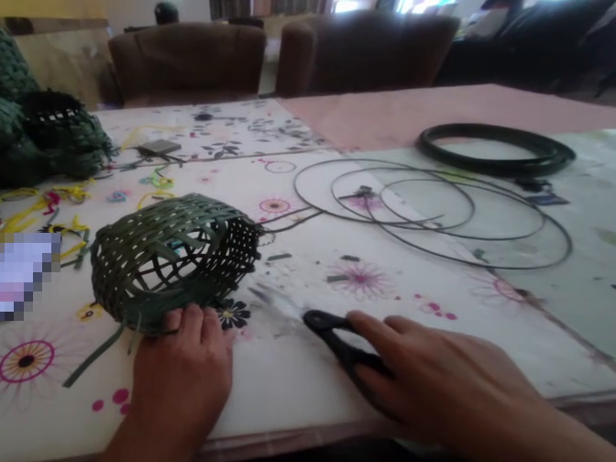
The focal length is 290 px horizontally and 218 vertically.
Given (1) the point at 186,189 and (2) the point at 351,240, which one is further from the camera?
(1) the point at 186,189

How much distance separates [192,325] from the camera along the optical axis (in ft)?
0.784

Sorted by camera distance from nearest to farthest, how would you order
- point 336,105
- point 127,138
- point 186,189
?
point 186,189
point 127,138
point 336,105

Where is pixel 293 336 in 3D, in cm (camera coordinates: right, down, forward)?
(-1.6, 14.4, 30.5)

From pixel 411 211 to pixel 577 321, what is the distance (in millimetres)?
241

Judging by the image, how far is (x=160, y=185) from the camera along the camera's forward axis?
50.4 centimetres

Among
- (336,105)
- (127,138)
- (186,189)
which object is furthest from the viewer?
(336,105)

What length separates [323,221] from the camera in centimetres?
47.2

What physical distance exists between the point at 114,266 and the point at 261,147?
0.613 meters

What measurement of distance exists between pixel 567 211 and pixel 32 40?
6.557 ft

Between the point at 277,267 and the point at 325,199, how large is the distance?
211 mm

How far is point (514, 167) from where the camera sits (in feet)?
2.391

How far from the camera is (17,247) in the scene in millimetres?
280

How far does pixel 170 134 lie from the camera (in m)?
0.736

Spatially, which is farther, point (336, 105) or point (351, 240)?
point (336, 105)

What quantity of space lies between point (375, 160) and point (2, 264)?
719 mm

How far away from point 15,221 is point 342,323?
53.6 cm

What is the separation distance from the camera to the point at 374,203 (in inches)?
21.19

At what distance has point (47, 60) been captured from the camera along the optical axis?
1.067 metres

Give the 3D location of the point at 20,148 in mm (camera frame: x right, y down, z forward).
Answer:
(-525, -209, 400)

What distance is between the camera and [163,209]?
0.698 ft

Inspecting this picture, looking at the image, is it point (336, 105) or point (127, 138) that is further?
point (336, 105)

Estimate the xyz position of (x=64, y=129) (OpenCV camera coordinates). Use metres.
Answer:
(-0.507, -0.291, 0.486)
